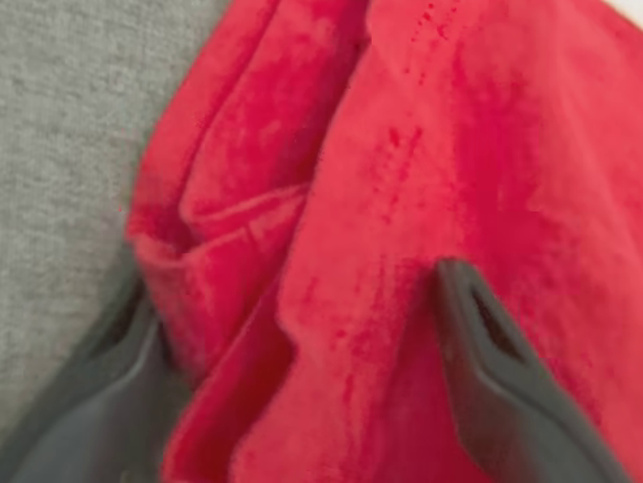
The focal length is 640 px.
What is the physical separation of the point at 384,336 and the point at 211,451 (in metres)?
0.03

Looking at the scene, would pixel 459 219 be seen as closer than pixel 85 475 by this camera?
No

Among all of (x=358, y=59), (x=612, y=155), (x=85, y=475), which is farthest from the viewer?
(x=612, y=155)

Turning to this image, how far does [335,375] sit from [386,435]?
0.043 ft

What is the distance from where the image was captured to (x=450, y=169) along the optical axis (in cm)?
11.6

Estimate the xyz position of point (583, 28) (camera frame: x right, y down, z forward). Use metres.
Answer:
(0.057, -0.047, 0.141)

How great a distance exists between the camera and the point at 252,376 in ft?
0.28

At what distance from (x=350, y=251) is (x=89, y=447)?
4.6cm

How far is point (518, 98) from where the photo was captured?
0.393ft

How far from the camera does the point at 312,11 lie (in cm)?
11.4

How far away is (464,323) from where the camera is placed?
3.60 inches

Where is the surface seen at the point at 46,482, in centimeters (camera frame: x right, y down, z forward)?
(-2.9, 2.5, 6.5)

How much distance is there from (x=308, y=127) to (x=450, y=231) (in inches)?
1.20

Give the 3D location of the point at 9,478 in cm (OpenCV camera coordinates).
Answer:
(-3.2, 2.5, 6.4)

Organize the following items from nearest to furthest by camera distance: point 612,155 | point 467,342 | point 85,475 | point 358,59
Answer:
point 85,475, point 467,342, point 358,59, point 612,155

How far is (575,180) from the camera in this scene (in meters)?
0.11

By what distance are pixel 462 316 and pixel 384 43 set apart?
5.0 centimetres

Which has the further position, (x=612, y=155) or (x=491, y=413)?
(x=612, y=155)

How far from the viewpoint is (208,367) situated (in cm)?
8.5

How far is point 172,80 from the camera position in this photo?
0.10 meters

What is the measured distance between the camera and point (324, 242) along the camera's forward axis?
0.309ft

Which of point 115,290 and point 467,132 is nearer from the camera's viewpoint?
point 115,290
